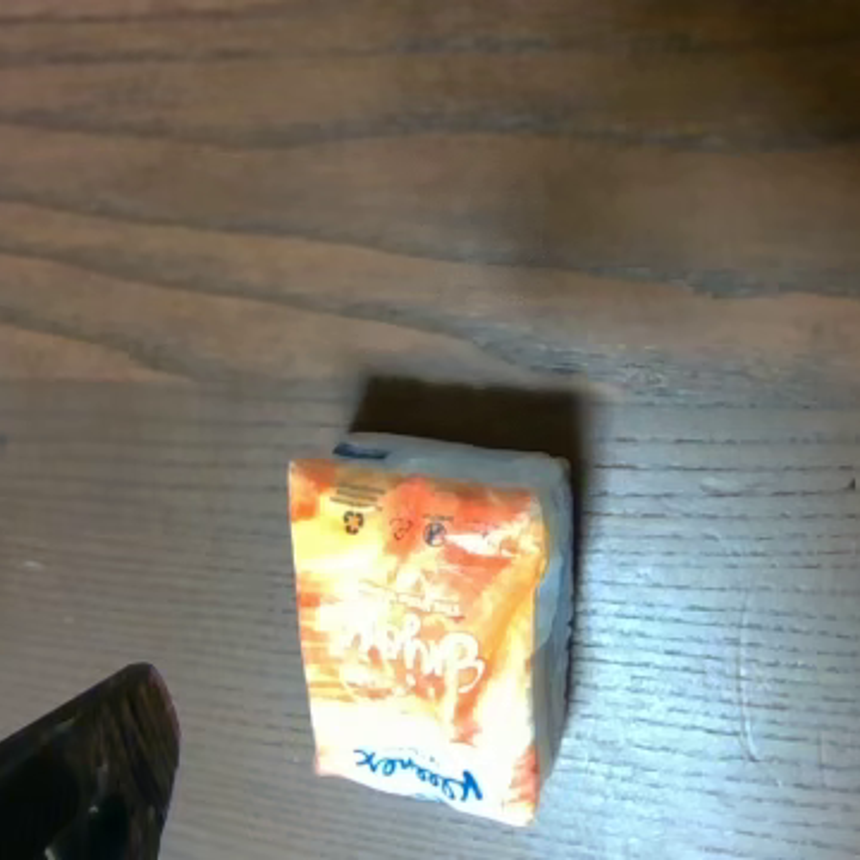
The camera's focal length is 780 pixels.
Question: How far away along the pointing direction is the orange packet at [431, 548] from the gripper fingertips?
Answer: 48 mm

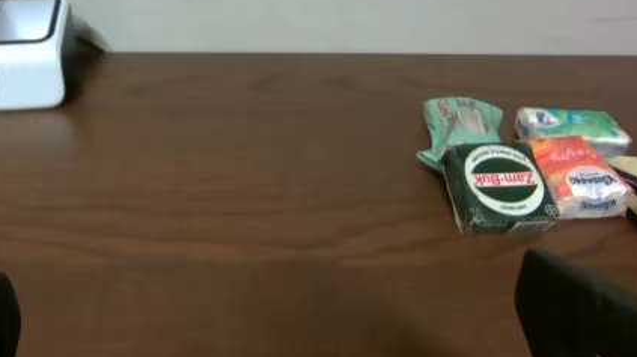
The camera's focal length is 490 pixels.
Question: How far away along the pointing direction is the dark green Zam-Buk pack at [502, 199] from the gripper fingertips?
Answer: 214 mm

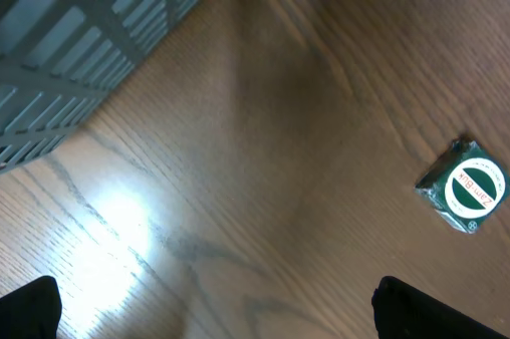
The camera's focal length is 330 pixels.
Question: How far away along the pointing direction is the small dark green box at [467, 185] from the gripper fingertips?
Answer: 196 mm

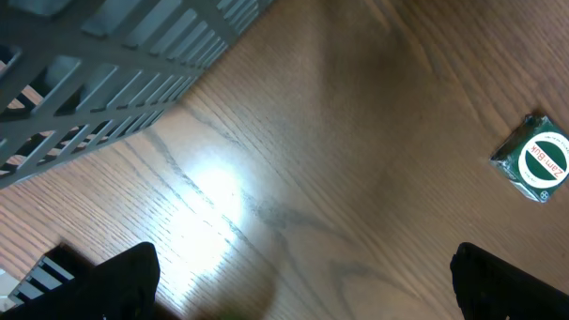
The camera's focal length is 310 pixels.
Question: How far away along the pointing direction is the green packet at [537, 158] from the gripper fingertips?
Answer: 199 mm

